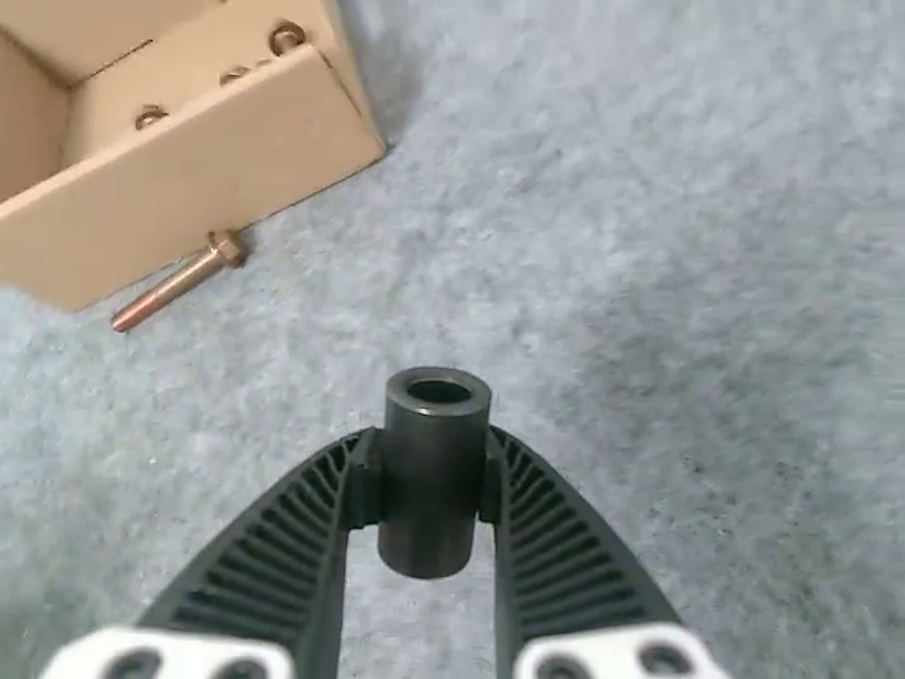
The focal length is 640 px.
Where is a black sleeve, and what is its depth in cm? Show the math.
Pixel: (436, 495)
Edges: (388, 470), (484, 476)
Size in pixels = √((484 - 388)² + (476 - 470)²) = 96 px
Physical size ≈ 1.8 cm
Depth = focal length · physical size / size in pixels = 640 · 1.8 / 96 = 12.0 cm
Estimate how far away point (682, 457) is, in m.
0.213
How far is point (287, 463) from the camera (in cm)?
25.5
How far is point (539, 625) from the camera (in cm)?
8.2
